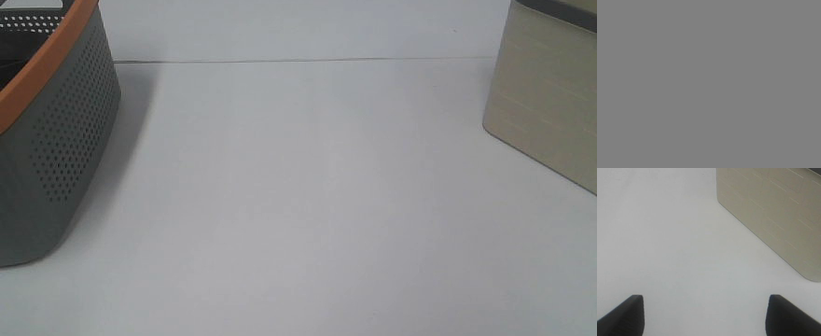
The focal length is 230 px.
the beige basket at x=777, y=211 depth (cm) ... 38.5
pixel x=690, y=192 z distance from camera (cm) ... 57.9
which farther pixel x=680, y=207 or pixel x=816, y=298 ... pixel x=680, y=207
deeper object, pixel x=685, y=222 vs pixel x=814, y=176 ... pixel x=685, y=222
estimated 3D distance, the beige basket at x=777, y=211 to pixel x=814, y=176 (cm) ... 9.8
pixel x=656, y=190 depth (from camera) (cm) ... 58.5
depth reading for pixel x=721, y=230 (cm) ... 49.0
spatial distance pixel x=656, y=190 to pixel x=685, y=222 (cm) ... 14.6
